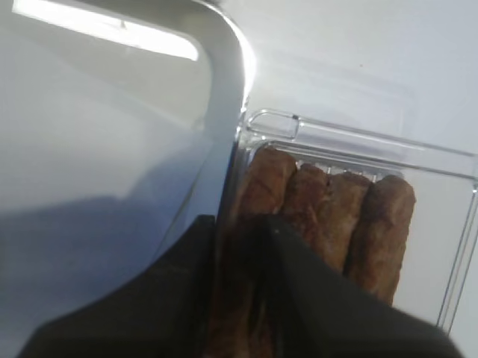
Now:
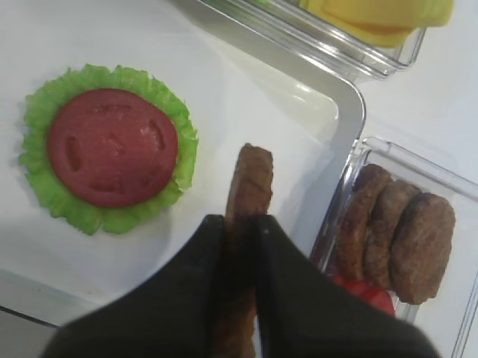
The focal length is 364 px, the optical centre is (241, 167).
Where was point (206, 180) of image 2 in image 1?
out of view
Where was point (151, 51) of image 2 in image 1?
out of view
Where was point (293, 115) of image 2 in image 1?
[121, 81]
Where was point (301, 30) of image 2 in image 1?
out of view
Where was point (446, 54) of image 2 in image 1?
out of view
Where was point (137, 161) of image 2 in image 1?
out of view
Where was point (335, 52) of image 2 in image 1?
out of view
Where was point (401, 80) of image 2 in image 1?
out of view
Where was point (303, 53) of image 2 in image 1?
out of view
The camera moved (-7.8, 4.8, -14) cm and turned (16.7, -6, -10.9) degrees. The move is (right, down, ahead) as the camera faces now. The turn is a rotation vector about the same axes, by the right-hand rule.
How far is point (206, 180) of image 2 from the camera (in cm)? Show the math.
Match in image 1: out of view, so can't triangulate
Depth by eye ≈ 29.4 cm
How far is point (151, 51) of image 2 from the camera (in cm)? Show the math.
Match in image 1: out of view, so can't triangulate
Depth by eye ≈ 28.8 cm
